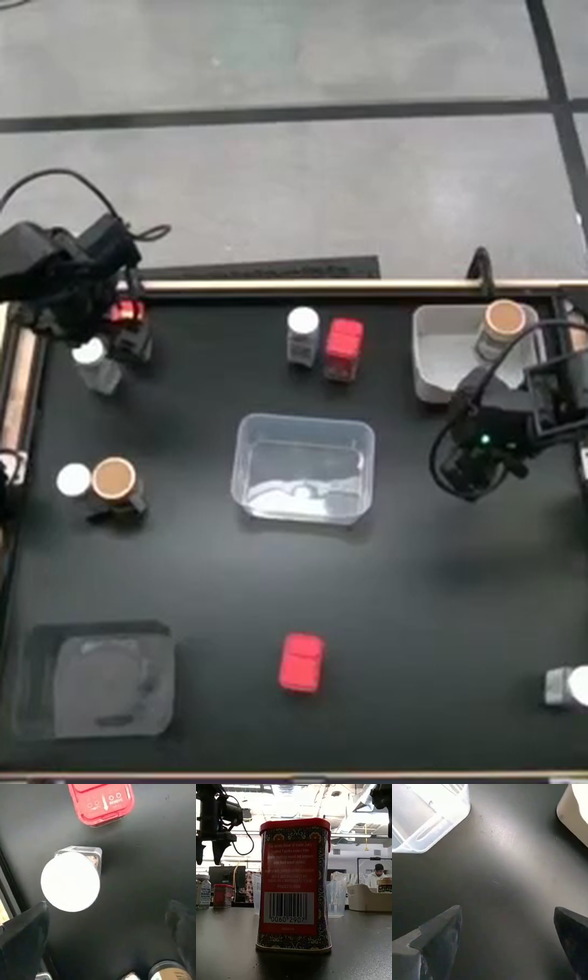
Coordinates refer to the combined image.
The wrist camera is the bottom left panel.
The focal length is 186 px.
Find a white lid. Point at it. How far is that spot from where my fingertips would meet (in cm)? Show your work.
Where the fingertips would meet: pixel (107, 911), depth ~ 11.0 cm
White lid: pixel (70, 881), depth ~ 14.2 cm
Forward = object depth - fingertip depth = 14.2 - 11.0 = 3.2 cm
Right of the fingertips ~ -2.5 cm
Down from the fingertips ~ -1.7 cm
Total distance = sqrt(forward**2 + right**2 + down**2) = sqrt(3.2**2 + (-2.5)**2 + (-1.7)**2) = 4.4 cm
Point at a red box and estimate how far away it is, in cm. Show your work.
Location: (99, 799)
Opposite edges: (72, 799), (134, 799)
Size in the image = 134 - 72 = 62 px
Real size ~ 5.3 cm
Distance = focal length * real size / size in the image = 186 * 5.3 / 62 = 15.9 cm
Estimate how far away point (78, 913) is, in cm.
27.4
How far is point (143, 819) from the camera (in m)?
0.239
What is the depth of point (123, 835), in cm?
24.5
